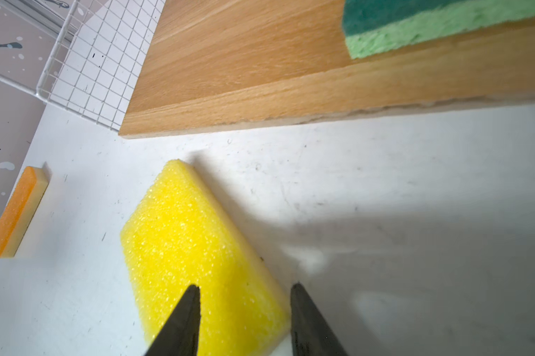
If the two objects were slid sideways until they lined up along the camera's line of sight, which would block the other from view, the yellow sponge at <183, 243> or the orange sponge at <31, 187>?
the yellow sponge
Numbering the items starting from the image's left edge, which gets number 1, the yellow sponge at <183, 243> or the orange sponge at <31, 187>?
the orange sponge
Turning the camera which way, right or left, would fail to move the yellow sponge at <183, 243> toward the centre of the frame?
right
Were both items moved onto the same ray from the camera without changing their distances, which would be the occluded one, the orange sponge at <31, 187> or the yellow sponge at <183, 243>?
the orange sponge
